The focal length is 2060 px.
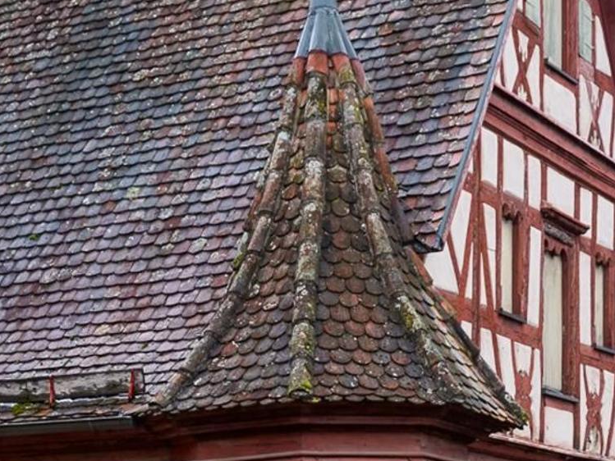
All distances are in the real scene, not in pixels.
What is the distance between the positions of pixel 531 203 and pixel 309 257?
3.18 meters

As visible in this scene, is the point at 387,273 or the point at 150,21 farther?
the point at 150,21

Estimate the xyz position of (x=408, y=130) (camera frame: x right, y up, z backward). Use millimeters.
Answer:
(766, 756, -15760)

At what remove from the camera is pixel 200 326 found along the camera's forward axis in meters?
14.9

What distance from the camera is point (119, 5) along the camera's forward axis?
60.8 feet

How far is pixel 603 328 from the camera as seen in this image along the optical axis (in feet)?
60.7

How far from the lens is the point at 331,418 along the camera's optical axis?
13846 millimetres

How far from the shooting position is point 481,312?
52.3 ft

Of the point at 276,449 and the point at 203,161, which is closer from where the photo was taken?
the point at 276,449

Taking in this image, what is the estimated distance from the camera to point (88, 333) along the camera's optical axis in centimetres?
1550

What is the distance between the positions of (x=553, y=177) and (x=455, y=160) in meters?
2.34

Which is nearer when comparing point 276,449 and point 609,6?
point 276,449

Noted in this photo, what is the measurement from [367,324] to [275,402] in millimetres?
943

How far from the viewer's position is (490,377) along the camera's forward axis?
14930mm

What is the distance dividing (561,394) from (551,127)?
7.30ft

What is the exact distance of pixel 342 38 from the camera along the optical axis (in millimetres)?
15644

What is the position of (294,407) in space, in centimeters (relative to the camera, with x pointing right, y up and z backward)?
(-9, -118, -1371)

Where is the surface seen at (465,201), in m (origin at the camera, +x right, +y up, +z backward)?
(1.20, 0.22, -15.76)

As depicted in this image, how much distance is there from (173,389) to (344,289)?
1.38m

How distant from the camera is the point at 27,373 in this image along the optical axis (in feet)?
50.6

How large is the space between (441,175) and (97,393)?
118 inches
